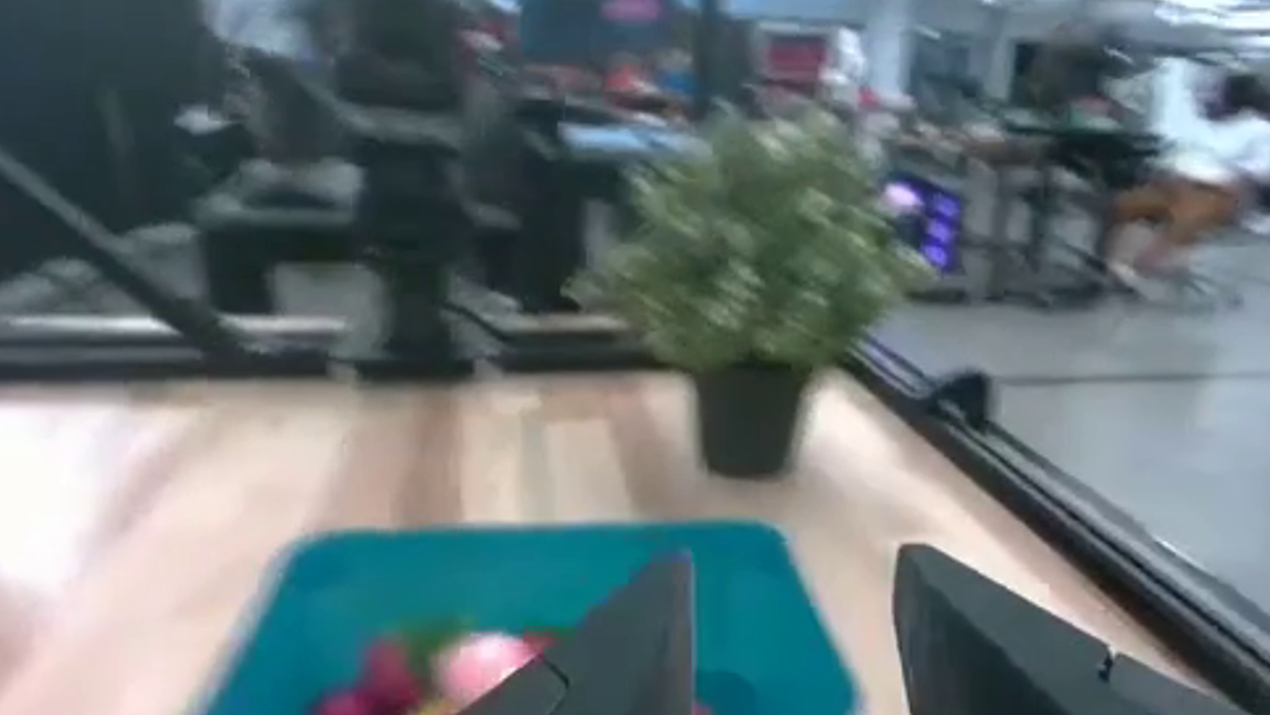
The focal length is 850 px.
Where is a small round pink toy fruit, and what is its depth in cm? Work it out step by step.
Location: (482, 658)
Edges: (443, 688), (513, 637)
Apparent size = √((513 − 443)² + (688 − 637)²) = 87 px
Real size ≈ 2.9 cm
Distance = focal length × real size / apparent size = 850 × 2.9 / 87 = 28.3 cm
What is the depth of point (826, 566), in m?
0.453
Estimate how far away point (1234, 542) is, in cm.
253.0
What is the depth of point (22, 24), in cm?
341.7
